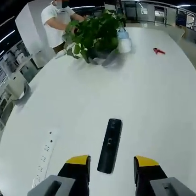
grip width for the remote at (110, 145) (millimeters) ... 41
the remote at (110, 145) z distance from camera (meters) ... 0.237
